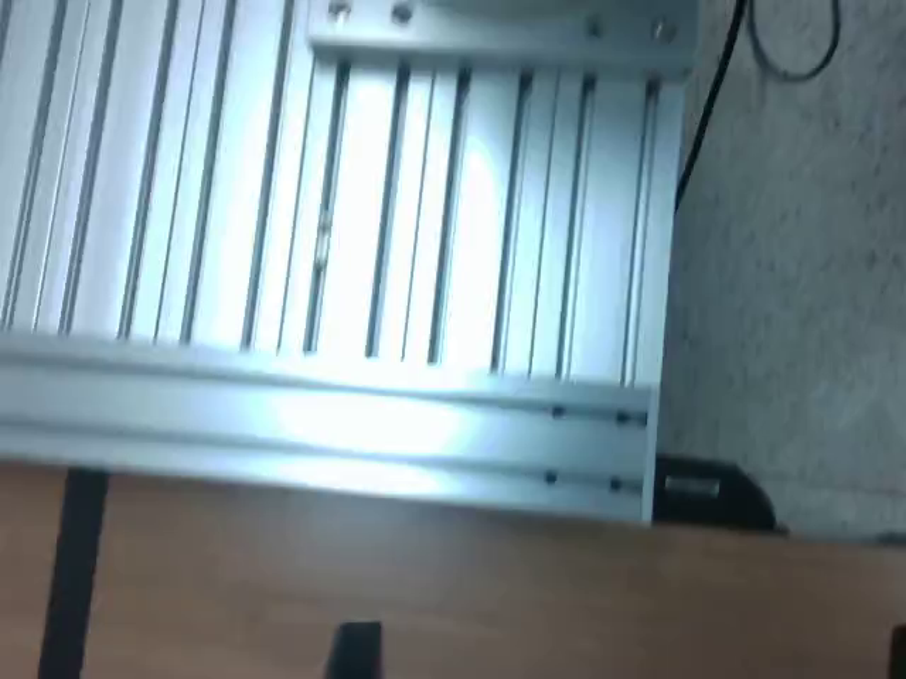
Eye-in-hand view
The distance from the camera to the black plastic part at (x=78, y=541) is 0.467 m.
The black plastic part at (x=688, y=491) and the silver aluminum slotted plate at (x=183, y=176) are 0.501 m apart.
